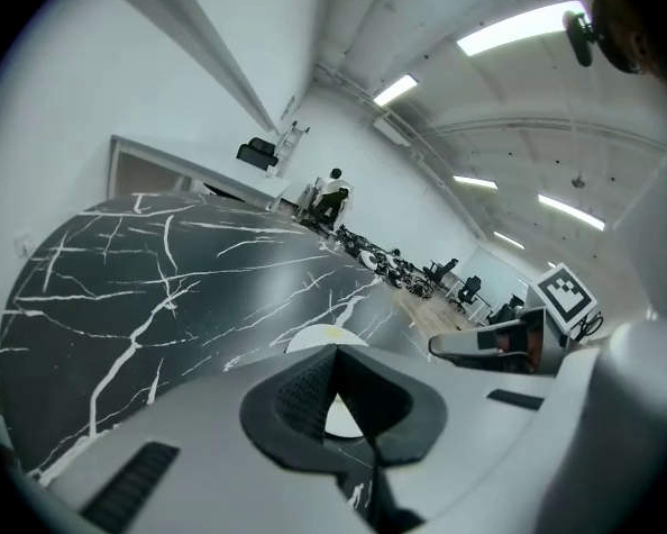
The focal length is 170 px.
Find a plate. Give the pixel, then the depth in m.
(x=304, y=338), 0.22 m
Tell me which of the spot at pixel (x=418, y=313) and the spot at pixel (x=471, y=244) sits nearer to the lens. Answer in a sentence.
Checking the spot at pixel (x=418, y=313) against the spot at pixel (x=471, y=244), the one with less depth is the spot at pixel (x=418, y=313).
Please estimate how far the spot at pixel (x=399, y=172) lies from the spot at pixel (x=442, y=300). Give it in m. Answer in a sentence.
Going straight from the spot at pixel (x=399, y=172) to the spot at pixel (x=442, y=300) covers 3.76 m.
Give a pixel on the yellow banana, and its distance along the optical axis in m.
No yellow banana in view, so I can't say.
